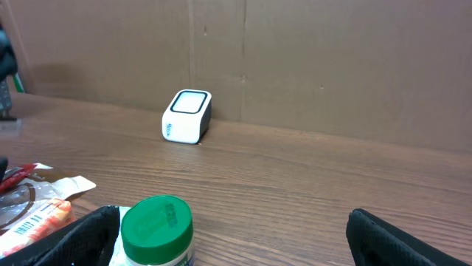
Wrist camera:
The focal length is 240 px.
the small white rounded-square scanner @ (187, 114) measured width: 4 inches
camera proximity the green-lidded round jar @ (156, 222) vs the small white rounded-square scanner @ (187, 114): the green-lidded round jar
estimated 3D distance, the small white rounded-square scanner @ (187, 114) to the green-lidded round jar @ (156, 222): 13 inches
